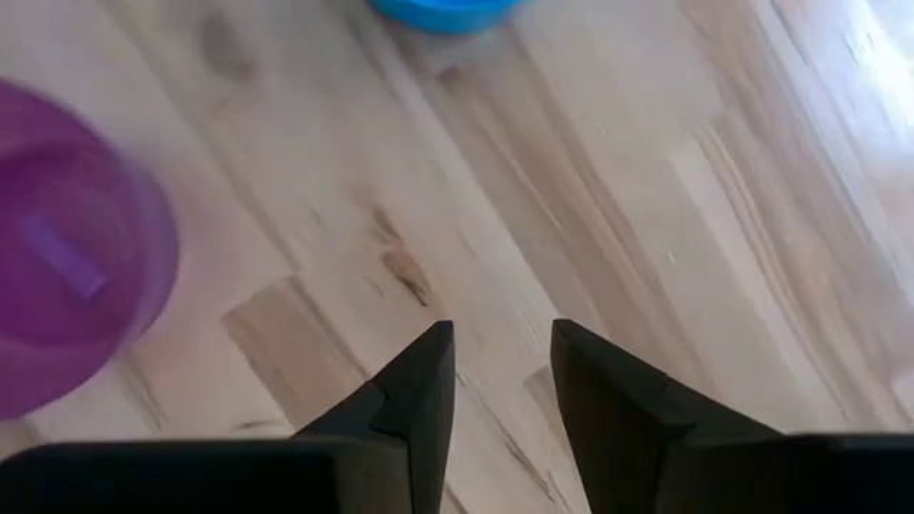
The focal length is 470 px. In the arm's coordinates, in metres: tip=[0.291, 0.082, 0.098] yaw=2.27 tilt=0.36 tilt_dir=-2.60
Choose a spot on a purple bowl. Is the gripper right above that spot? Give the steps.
Purple bowl: pixel (87, 220)
Going straight down, the gripper lands at: (474, 297)
Gap right in the picture ≈ -0.168 m
Gap up in the picture ≈ 0.034 m
Picture right, in the arm's axes = (cos(yaw), sin(yaw)) = (cos(2.27), sin(2.27)) = (-0.644, 0.765)
Picture up, in the arm's axes = (-sin(yaw), cos(yaw)) = (-0.765, -0.644)
Move = gap right · picture right + gap up · picture up = -0.168 · (-0.644, 0.765) + 0.034 · (-0.765, -0.644) = (0.082, -0.150) m
New position = tip + move = (0.291, 0.082) + (0.082, -0.150) = (0.373, -0.068) m
Length of the move = √(0.082² + (-0.150)²) = 0.171 m
Lined up (within 0.02 m)? 0.171 ≥ 0.02, so no
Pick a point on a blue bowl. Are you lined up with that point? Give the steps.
Blue bowl: pixel (446, 20)
Going straight down, the gripper lands at: (474, 297)
Gap right in the picture ≈ -0.014 m
Gap up in the picture ≈ 0.115 m
Picture right, in the arm's axes = (cos(yaw), sin(yaw)) = (cos(2.27), sin(2.27)) = (-0.644, 0.765)
Picture up, in the arm's axes = (-sin(yaw), cos(yaw)) = (-0.765, -0.644)
Move = gap right · picture right + gap up · picture up = -0.014 · (-0.644, 0.765) + 0.115 · (-0.765, -0.644) = (-0.079, -0.085) m
New position = tip + move = (0.291, 0.082) + (-0.079, -0.085) = (0.212, -0.003) m
Length of the move = √((-0.079)² + (-0.085)²) = 0.116 m
Lined up (within 0.02 m)? 0.116 ≥ 0.02, so no
